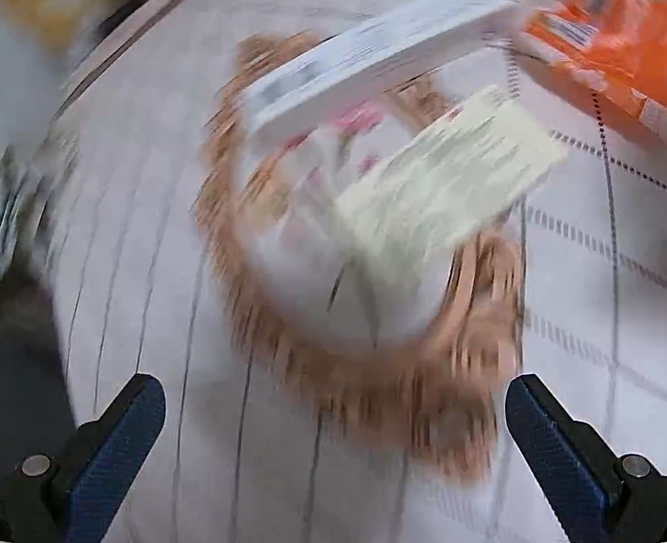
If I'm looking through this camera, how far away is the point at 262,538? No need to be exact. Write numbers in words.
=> Twenty centimetres
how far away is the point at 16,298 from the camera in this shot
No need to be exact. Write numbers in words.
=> Seventy-seven centimetres
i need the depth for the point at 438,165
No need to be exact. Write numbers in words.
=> Twenty-one centimetres
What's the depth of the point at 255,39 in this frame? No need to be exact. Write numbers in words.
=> Thirty centimetres
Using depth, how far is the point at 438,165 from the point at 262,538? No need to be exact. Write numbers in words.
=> Twenty-three centimetres
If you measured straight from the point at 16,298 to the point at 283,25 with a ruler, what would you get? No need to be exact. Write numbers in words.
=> Eighty-nine centimetres
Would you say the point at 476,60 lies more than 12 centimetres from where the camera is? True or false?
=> True
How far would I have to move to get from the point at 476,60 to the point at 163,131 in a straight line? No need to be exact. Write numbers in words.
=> Twenty-four centimetres
